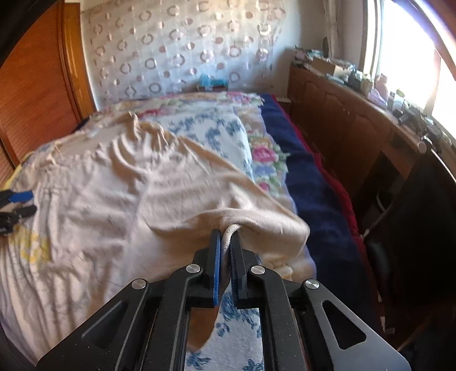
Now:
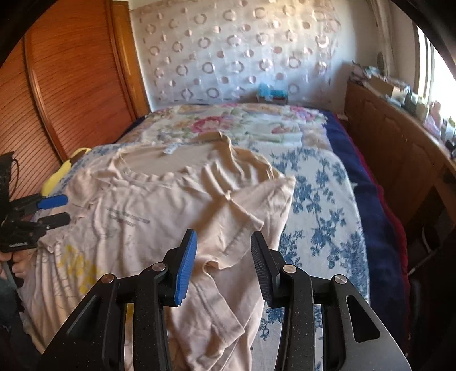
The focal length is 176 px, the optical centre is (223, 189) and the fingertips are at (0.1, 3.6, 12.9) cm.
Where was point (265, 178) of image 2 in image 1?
[156, 140]
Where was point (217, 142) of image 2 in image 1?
[127, 121]
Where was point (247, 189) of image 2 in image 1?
[141, 151]
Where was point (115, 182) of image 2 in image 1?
[50, 167]
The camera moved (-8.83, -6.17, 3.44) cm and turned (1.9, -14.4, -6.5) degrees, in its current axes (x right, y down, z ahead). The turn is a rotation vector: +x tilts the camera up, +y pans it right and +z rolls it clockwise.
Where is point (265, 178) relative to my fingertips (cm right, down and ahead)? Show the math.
Same point in image 1: (156, 140)
Lens distortion: too large to triangulate
Estimated depth ≈ 24.0 cm
Right of the camera ≈ 5.9 cm
Down from the camera ≈ -1.5 cm
Offset = (right, down, depth) - fingertips = (5.9, -1.5, 24.0) - (0.1, 3.6, 12.9) = (5.8, -5.1, 11.1) cm
If I closed now, would that point be between the fingertips? no
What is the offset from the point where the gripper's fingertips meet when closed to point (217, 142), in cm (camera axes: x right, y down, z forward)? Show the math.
Same point in image 1: (127, 121)
Lens distortion: too large to triangulate
Estimated depth ≈ 32.0 cm
Right of the camera ≈ -1.1 cm
Down from the camera ≈ -8.7 cm
Offset = (right, down, depth) - fingertips = (-1.1, -8.7, 32.0) - (0.1, 3.6, 12.9) = (-1.2, -12.3, 19.1) cm
If I closed now, would that point be between the fingertips? no
